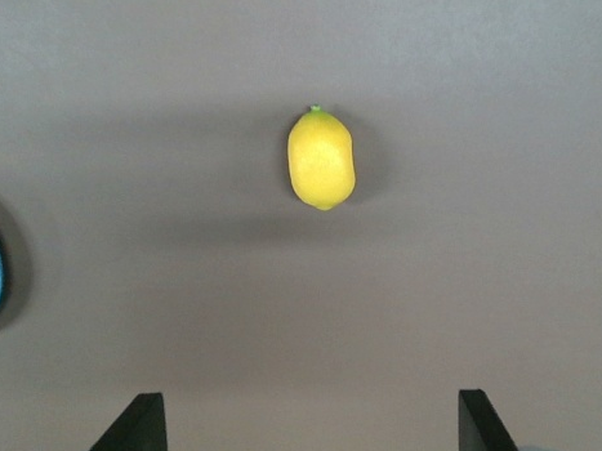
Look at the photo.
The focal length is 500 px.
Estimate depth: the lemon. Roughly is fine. Around 42 centimetres
